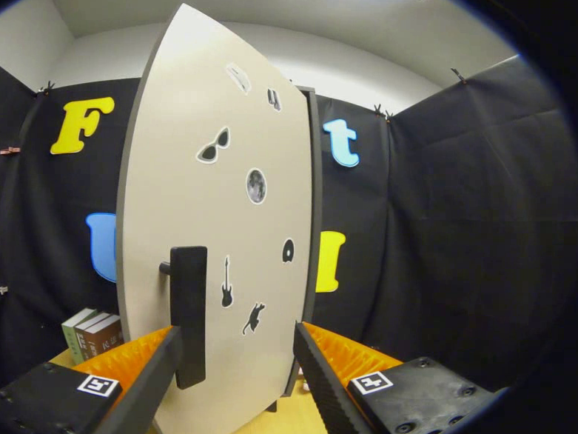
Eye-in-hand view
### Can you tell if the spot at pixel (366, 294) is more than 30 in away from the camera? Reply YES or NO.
YES

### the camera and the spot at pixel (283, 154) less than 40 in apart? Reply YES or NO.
YES

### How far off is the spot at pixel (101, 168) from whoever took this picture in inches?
28.4 in

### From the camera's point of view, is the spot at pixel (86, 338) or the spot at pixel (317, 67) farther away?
the spot at pixel (317, 67)

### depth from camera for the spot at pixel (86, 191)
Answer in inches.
27.1 in

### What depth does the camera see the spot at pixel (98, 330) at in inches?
15.8 in

